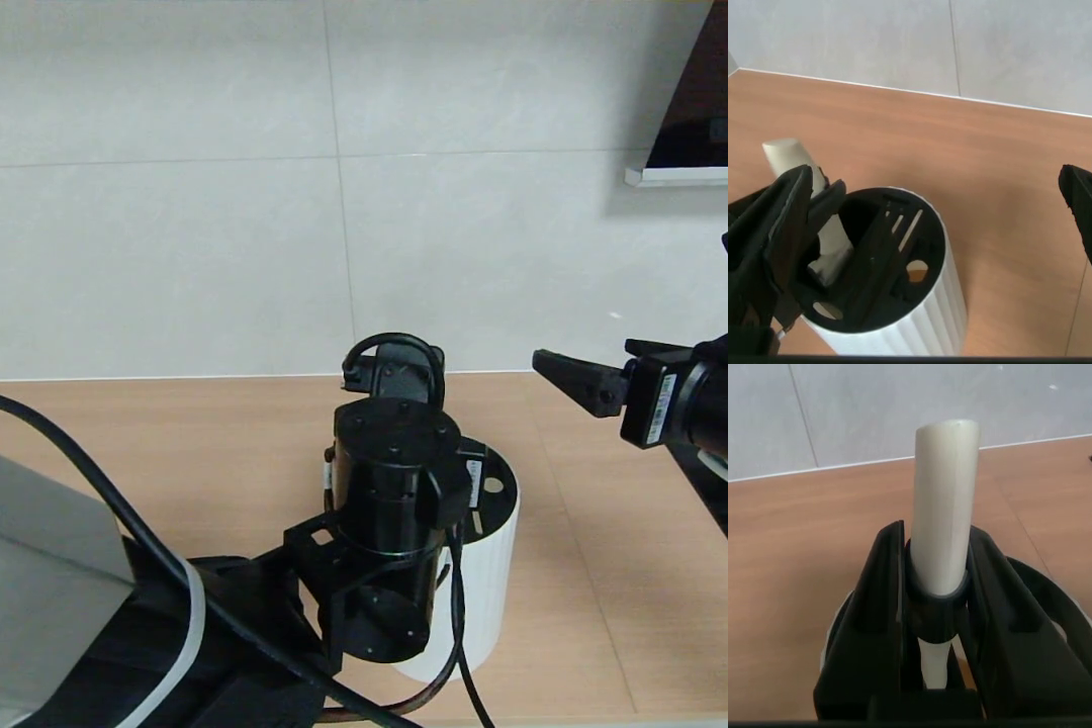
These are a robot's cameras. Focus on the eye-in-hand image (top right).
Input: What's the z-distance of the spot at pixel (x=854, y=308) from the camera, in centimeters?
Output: Estimated at 27.0 centimeters.
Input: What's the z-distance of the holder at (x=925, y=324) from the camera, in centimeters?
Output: Estimated at 28.2 centimeters.
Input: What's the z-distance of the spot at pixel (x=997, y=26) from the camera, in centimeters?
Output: Estimated at 59.9 centimeters.
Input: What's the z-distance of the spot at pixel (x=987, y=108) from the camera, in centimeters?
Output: Estimated at 72.0 centimeters.
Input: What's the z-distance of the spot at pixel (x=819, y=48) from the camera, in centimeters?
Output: Estimated at 87.7 centimeters.
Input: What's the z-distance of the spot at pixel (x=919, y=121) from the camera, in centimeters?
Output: Estimated at 76.8 centimeters.
